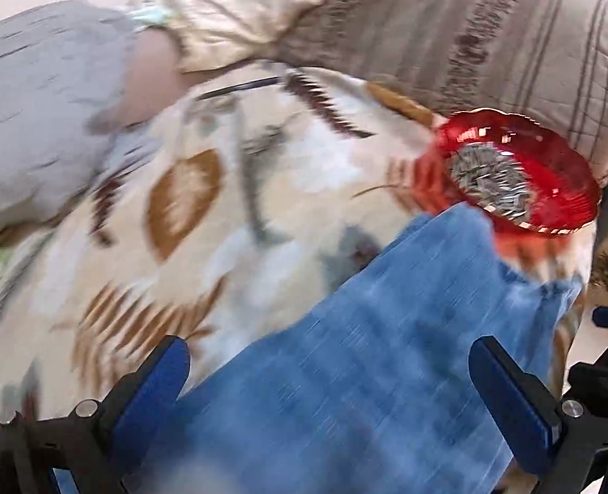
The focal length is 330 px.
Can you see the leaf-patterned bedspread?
yes
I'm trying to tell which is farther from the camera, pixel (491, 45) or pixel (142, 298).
pixel (491, 45)
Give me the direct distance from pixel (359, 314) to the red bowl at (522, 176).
about 29.1 centimeters
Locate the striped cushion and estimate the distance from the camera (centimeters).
(463, 22), 36.5 centimeters
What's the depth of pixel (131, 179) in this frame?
about 39.4 centimeters
